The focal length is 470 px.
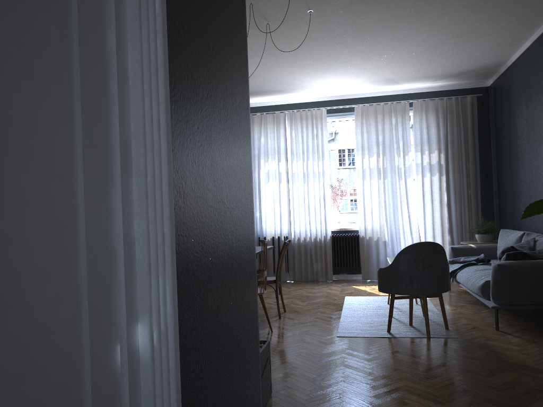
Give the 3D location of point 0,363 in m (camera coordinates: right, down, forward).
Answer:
(-0.40, 0.23, 0.70)

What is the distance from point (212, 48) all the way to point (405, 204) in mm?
6082

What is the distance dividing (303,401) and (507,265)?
235 centimetres

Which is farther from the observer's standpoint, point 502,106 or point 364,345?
point 502,106

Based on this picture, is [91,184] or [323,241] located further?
[323,241]

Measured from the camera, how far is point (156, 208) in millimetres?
1093

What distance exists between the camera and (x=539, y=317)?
4.50m

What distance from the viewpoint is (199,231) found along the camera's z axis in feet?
4.87

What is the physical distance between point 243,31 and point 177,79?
964mm

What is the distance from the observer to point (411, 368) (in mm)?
3195

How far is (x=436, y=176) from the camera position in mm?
7229

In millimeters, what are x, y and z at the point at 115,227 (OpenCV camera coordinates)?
(-341, 35, 1026)

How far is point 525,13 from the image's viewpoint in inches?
185

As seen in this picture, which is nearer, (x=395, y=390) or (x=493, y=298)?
(x=395, y=390)

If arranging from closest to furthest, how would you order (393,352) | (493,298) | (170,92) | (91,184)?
(91,184), (170,92), (393,352), (493,298)

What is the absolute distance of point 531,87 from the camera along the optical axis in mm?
5486

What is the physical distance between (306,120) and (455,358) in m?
4.96

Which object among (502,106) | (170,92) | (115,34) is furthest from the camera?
(502,106)

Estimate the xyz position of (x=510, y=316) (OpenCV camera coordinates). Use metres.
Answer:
(2.34, 1.03, 4.59)

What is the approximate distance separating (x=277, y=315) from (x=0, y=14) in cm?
463

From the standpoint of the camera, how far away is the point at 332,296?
6.12 meters

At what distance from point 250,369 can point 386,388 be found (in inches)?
47.0

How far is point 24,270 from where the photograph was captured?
0.76m
